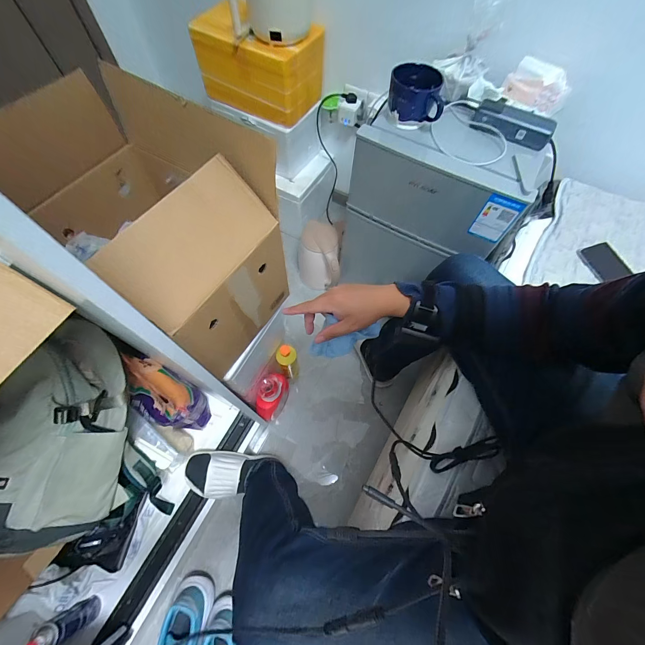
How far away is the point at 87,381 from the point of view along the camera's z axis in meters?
0.611

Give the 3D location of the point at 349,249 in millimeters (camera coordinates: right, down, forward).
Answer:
(108, -293, 1182)

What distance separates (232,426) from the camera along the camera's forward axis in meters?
0.871

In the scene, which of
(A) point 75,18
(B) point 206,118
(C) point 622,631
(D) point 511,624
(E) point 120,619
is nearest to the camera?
(C) point 622,631

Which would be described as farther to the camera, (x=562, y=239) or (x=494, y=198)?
(x=562, y=239)

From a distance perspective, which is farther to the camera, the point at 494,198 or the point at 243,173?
the point at 494,198

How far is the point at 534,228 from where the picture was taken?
2.441 feet

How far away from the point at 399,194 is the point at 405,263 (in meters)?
0.606

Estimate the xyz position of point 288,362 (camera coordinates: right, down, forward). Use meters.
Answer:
(-0.098, 0.117, 0.859)

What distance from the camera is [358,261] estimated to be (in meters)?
1.247

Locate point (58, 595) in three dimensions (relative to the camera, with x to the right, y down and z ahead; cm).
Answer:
(-55.9, 57.7, 62.6)

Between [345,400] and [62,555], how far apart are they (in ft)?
2.632

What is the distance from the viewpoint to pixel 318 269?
3.682ft

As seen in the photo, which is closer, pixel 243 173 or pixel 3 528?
pixel 243 173

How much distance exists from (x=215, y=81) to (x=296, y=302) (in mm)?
814

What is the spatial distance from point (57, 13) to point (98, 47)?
0.139 m

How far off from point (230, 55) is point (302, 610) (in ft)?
4.425

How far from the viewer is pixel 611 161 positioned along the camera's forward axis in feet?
3.086

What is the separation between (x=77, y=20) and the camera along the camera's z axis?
1071 millimetres

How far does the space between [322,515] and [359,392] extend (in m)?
0.394

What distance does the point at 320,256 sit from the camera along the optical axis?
1.046m

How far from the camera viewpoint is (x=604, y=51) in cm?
76.7

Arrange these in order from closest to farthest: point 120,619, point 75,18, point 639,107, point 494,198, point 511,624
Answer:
point 511,624 < point 494,198 < point 120,619 < point 639,107 < point 75,18
